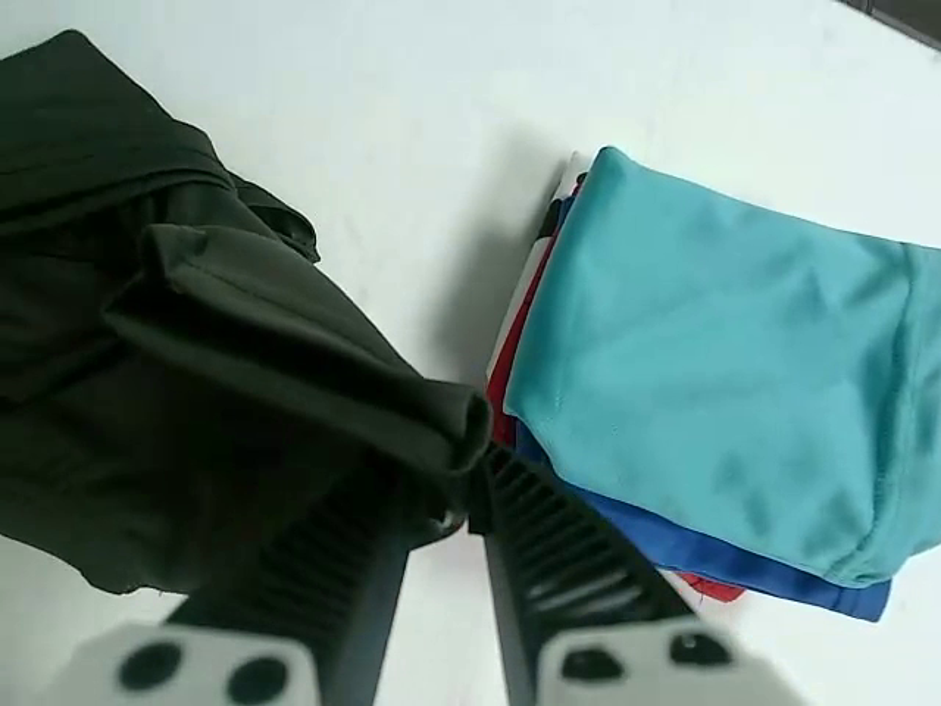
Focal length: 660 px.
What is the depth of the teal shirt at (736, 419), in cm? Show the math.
True size ~ 13.3 cm
Edge pixels: (701, 531), (799, 219)
Size in the image = sqrt((799 - 701)**2 + (531 - 219)**2) = 327 px
Depth = focal length * true size / size in the image = 660 * 13.3 / 327 = 26.8 cm
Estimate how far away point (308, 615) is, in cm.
8.5
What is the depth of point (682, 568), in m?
0.257
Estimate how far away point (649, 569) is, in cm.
9.3
